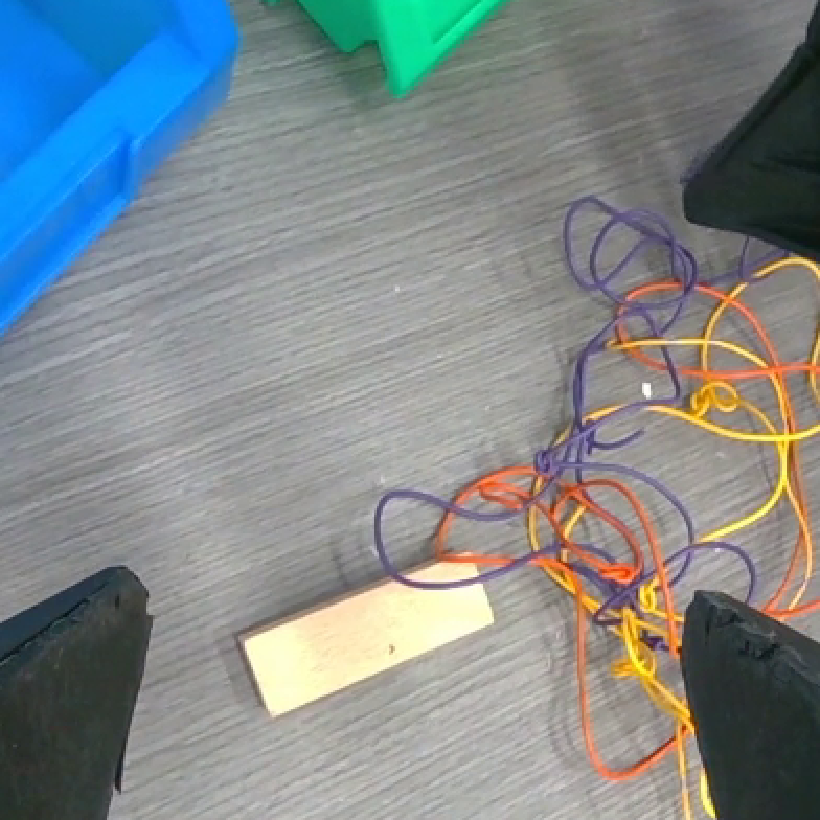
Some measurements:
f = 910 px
Prompt: Does the part of the blue bin at x=47, y=222 fall inside the left half of the frame?
Response: yes

Prompt: For the quickest grab of the blue bin at x=47, y=222, should the gripper parked at the right or left edge of the picture be used?
Response: left

